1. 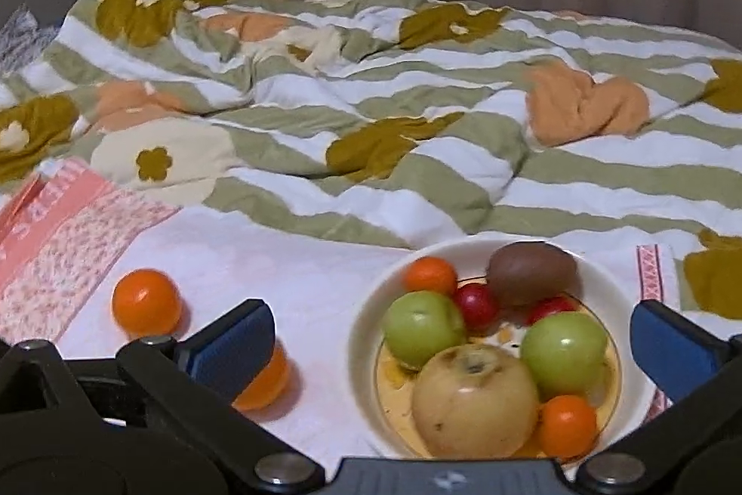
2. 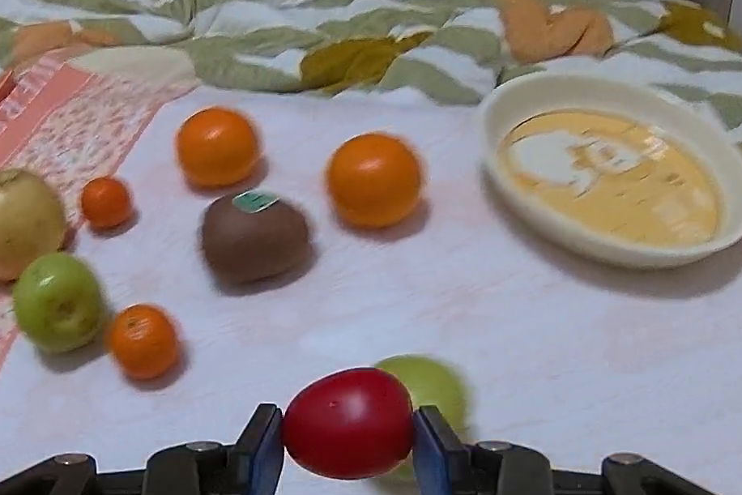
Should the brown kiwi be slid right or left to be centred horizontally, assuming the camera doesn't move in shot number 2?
right
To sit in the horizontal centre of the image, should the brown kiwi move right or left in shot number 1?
left
